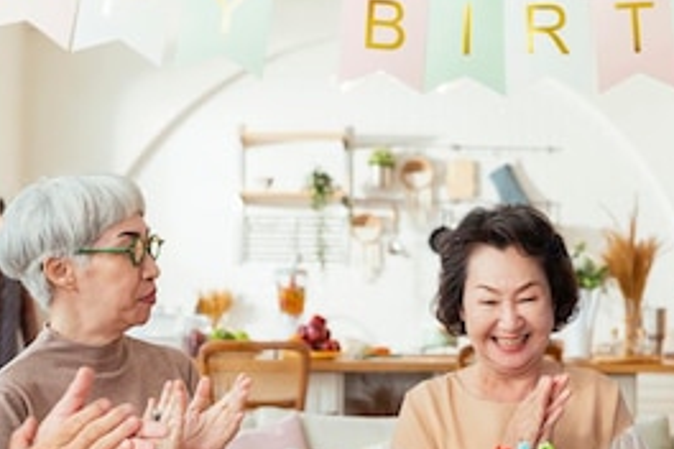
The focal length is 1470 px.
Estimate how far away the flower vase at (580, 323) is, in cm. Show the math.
Edge pixels: (583, 289), (569, 362)
True size ≈ 34.4 cm
Size in the image = √((583 − 569)² + (362 − 289)²) = 74 px
Depth = focal length × true size / size in the image = 1470 × 34.4 / 74 = 683.4 cm
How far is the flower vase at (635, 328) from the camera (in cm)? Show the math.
Edge pixels: (634, 300), (635, 357)
True size ≈ 27.0 cm
Size in the image = √((635 − 634)² + (357 − 300)²) = 57 px
Depth = focal length × true size / size in the image = 1470 × 27.0 / 57 = 696.3 cm
